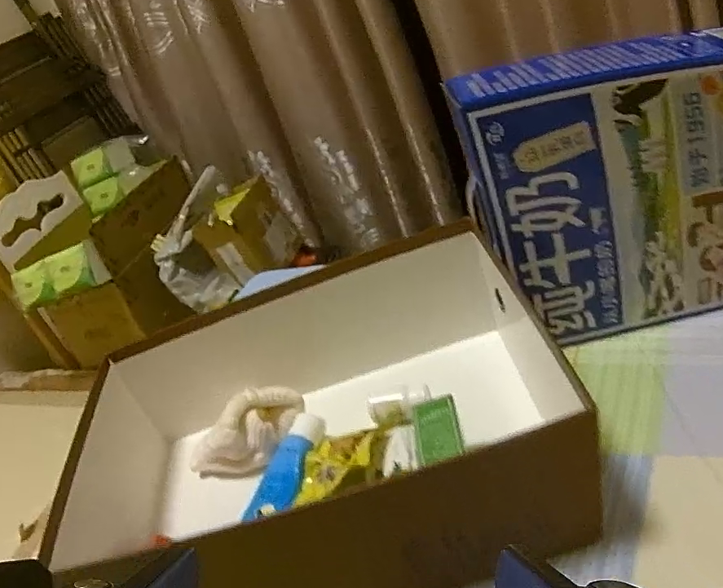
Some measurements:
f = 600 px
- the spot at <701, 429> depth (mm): 378
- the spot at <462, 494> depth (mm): 296
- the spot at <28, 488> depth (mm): 1080
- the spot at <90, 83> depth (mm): 1861
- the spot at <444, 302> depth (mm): 523
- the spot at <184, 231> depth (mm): 1244
